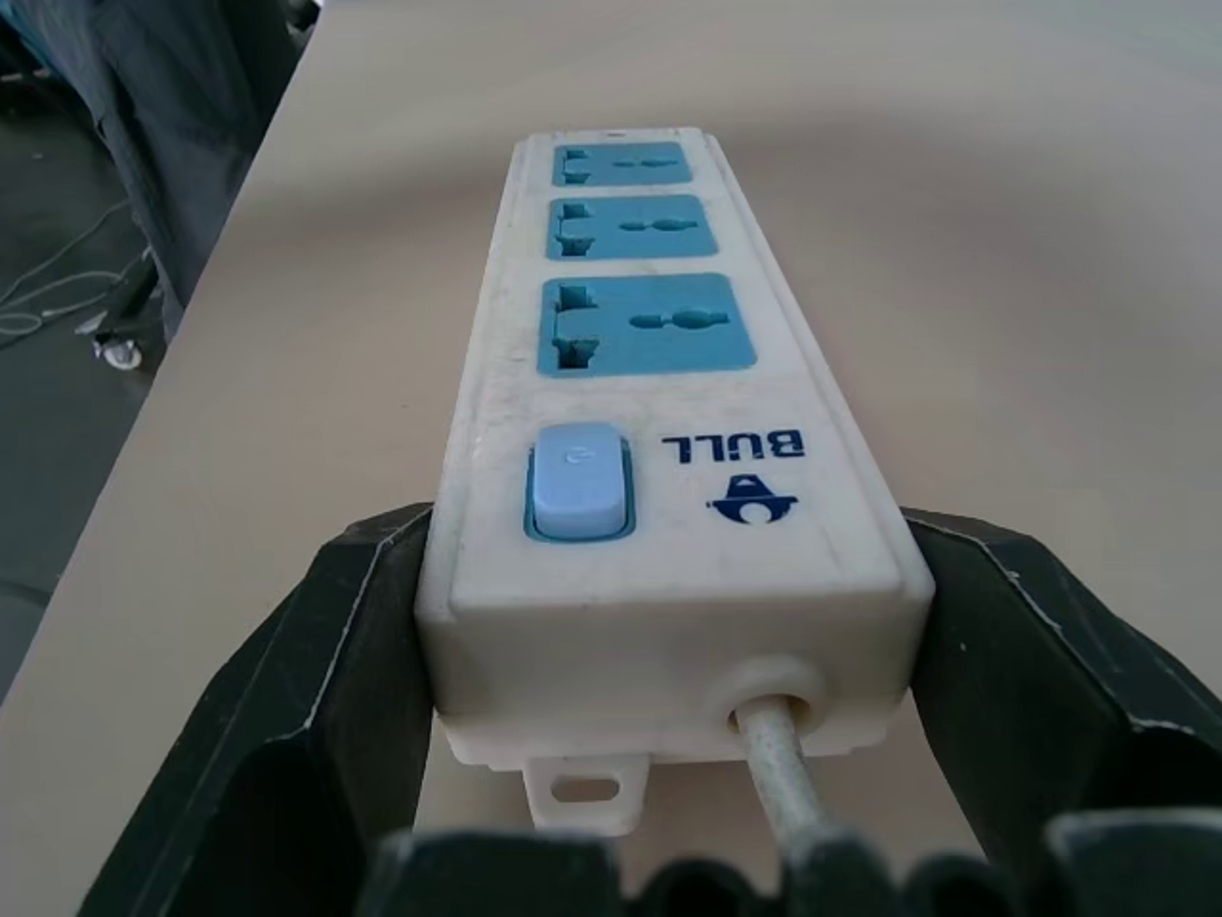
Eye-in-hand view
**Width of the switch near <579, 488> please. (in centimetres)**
Approximately 1 centimetre.

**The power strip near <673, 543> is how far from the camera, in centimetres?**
About 8 centimetres.

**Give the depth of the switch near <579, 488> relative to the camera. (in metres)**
The switch near <579, 488> sits about 0.09 metres away.

